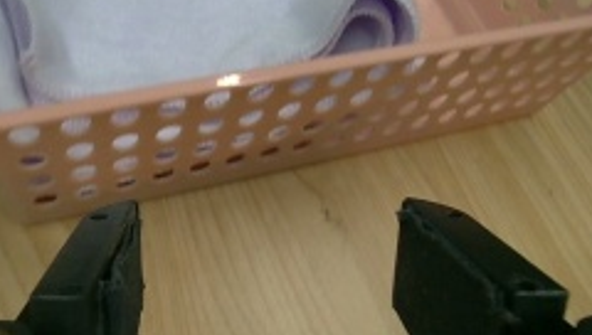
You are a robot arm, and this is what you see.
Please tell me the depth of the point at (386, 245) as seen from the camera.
Approximately 24.2cm
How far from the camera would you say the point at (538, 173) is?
Approximately 28.6cm
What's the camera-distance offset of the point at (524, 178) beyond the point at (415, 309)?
Approximately 18.7cm
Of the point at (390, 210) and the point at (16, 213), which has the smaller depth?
The point at (16, 213)
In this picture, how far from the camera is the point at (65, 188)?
Approximately 18.2cm
